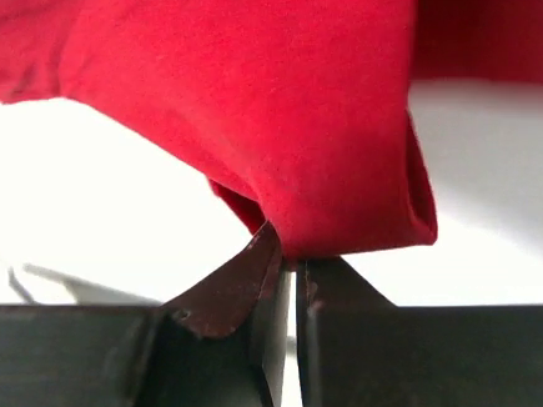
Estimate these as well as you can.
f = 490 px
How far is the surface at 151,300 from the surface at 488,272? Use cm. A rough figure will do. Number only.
36
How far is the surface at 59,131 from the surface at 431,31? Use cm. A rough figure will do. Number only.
26
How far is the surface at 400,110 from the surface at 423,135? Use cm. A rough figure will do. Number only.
3
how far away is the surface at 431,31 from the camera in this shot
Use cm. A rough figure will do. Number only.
12
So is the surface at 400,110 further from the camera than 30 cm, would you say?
no
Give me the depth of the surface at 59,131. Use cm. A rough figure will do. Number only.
31
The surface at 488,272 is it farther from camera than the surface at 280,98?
yes
